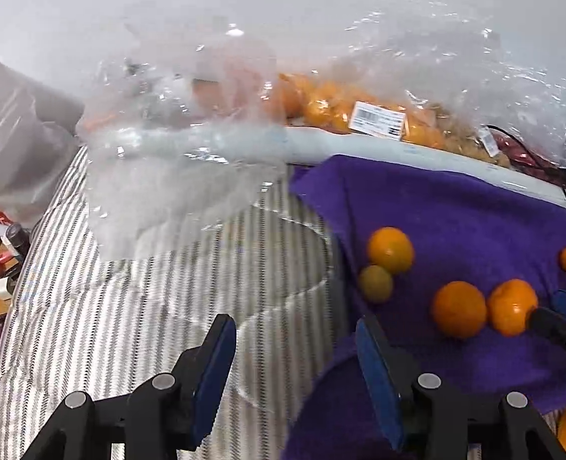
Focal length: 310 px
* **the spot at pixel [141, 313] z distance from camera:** 18.1 cm
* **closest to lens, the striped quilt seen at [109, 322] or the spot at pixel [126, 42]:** the striped quilt seen at [109, 322]
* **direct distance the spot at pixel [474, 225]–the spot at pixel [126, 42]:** 45.4 cm
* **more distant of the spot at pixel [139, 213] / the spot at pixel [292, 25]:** the spot at pixel [292, 25]
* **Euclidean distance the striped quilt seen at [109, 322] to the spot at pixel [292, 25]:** 35.7 cm
